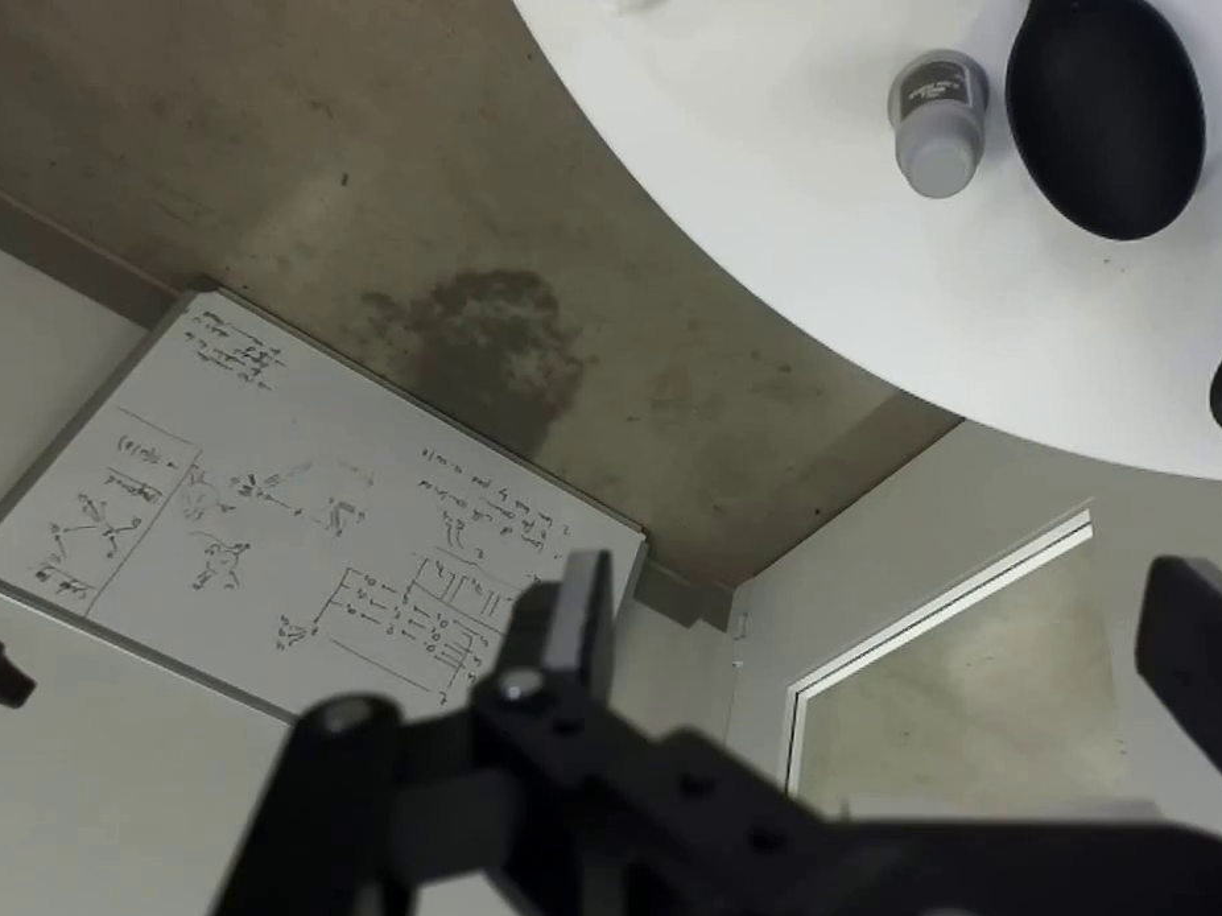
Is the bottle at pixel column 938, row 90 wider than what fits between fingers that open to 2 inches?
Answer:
No
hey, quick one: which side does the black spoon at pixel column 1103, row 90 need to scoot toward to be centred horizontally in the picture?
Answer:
Left
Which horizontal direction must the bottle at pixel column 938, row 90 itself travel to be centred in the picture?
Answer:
Left
